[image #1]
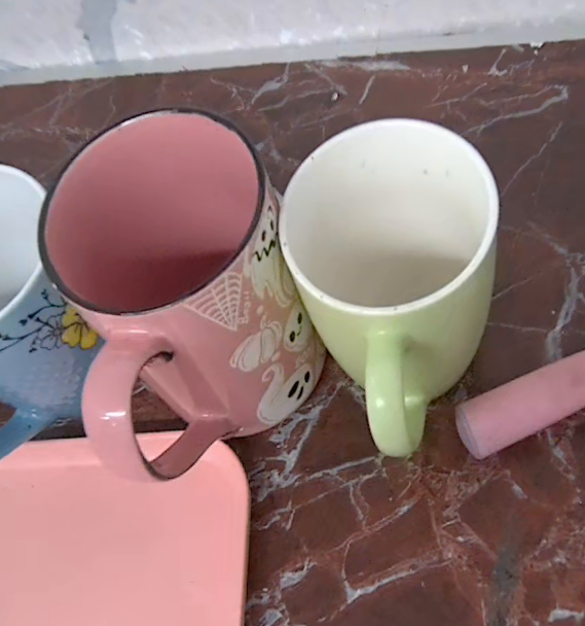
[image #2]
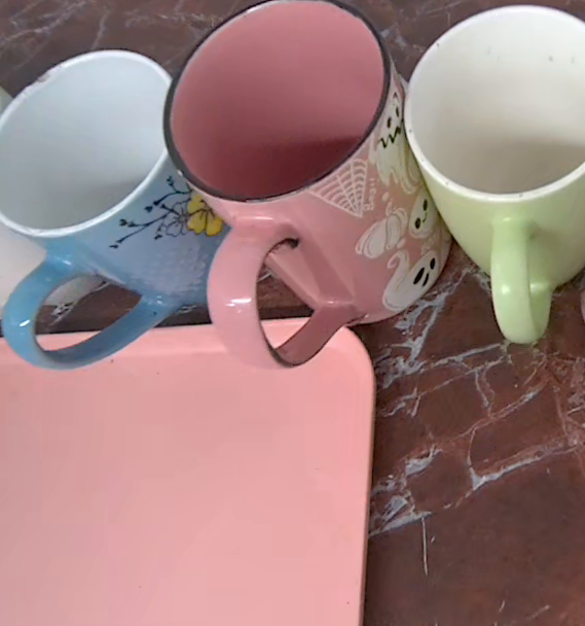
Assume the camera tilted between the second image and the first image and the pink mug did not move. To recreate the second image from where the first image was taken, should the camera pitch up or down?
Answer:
Down
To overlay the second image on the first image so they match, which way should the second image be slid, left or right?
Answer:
Left
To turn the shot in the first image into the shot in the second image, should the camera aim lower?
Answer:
Yes
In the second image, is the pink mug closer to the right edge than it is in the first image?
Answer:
Yes
